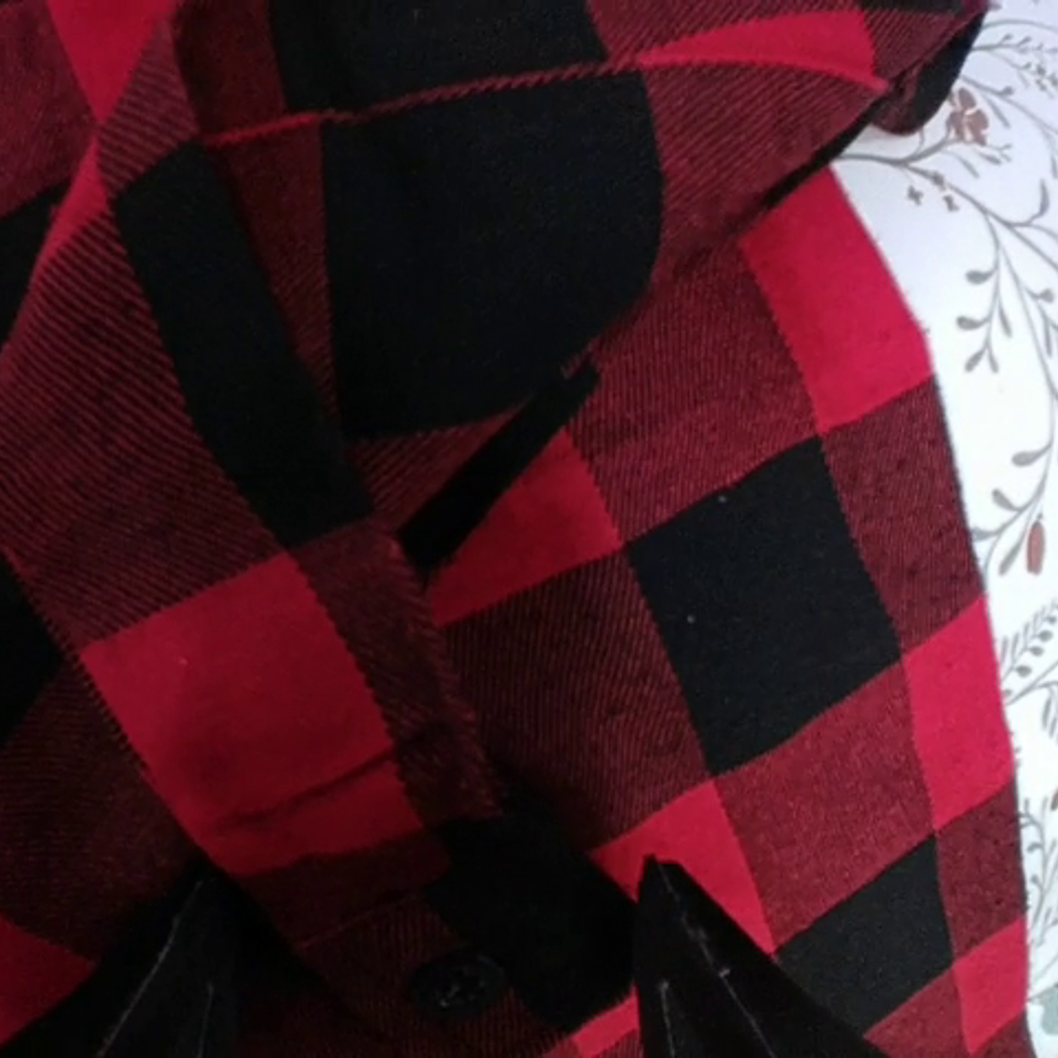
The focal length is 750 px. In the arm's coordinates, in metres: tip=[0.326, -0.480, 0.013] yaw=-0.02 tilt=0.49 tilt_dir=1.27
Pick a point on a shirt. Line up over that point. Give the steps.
Shirt: at (360, 585)
Spot straight below the gripper: (436, 898)
Gap right in the picture ≈ -0.010 m
Gap up in the picture ≈ 0.045 m
Picture right, in the arm's axes = (cos(yaw), sin(yaw)) = (cos(-0.02), sin(-0.02)) = (1.000, -0.020)
Picture up, in the arm's axes = (-sin(yaw), cos(yaw)) = (0.020, 1.000)
Move = gap right × picture right + gap up × picture up = -0.010 × (1.000, -0.020) + 0.045 × (0.020, 1.000) = (-0.009, 0.045) m
Target = tip + move = (0.326, -0.480) + (-0.009, 0.045) = (0.317, -0.435) m
Distance to move = √((-0.009)² + 0.045²) = 0.046 m
Lined up already (within 0.02 m)? 0.046 ≥ 0.02, so no
